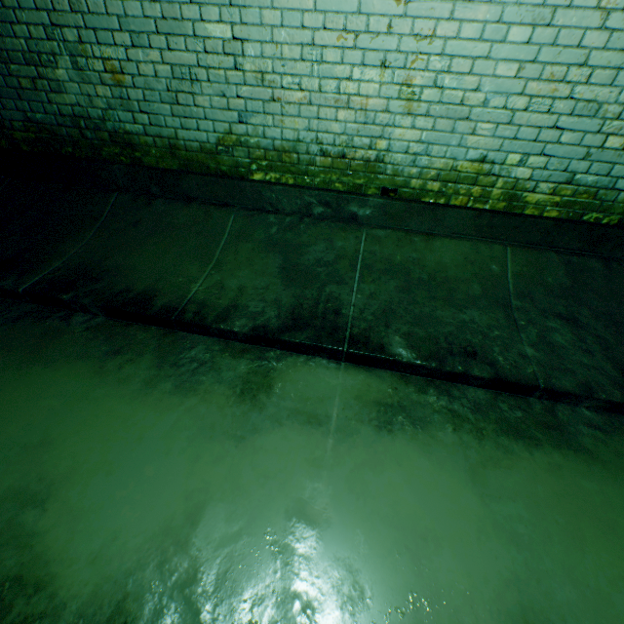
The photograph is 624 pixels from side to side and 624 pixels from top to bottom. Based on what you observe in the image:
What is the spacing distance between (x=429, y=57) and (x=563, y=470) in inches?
110

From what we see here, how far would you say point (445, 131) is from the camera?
2484mm

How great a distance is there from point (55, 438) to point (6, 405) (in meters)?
0.43

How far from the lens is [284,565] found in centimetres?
128

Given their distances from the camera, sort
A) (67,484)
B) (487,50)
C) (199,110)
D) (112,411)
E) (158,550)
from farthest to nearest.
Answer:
1. (199,110)
2. (487,50)
3. (112,411)
4. (67,484)
5. (158,550)

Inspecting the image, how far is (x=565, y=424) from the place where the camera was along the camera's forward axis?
74.8 inches

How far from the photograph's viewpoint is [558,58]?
211 centimetres

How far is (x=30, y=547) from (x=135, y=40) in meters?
3.40

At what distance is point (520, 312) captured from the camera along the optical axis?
245 centimetres

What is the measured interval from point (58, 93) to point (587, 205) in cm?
478

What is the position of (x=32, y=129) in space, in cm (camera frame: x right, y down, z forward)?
(-281, -184, 313)

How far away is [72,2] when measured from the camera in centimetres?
244

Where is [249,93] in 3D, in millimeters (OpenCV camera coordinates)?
(-521, -1813, 2584)

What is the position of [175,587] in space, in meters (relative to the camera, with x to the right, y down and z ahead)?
(-0.52, 1.06, 1.20)

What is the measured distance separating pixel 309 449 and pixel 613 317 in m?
2.57

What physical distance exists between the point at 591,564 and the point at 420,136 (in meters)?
2.80

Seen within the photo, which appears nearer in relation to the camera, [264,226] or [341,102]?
[341,102]

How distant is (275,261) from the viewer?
108 inches

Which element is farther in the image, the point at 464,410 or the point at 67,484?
the point at 464,410

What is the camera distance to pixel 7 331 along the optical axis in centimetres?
220

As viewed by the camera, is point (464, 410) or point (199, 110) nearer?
point (464, 410)

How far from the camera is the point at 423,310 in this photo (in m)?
2.43

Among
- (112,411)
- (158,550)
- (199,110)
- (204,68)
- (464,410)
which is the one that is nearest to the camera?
(158,550)
